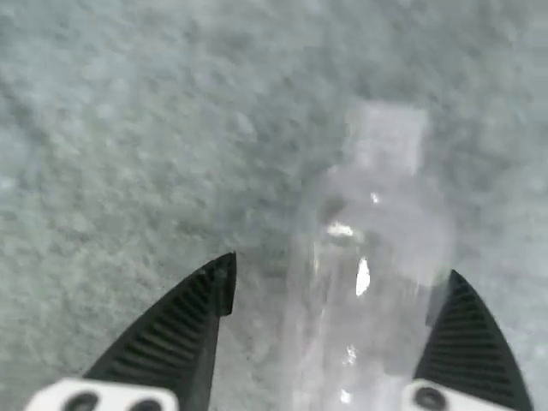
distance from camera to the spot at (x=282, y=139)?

It's about 113 mm away.

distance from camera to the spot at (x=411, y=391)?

It's about 76 mm away.

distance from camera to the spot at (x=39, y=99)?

It's about 104 mm away.

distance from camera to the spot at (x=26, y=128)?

It's about 106 mm away.

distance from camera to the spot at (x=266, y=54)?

It's about 105 mm away.

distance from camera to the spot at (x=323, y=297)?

It's about 125 mm away.

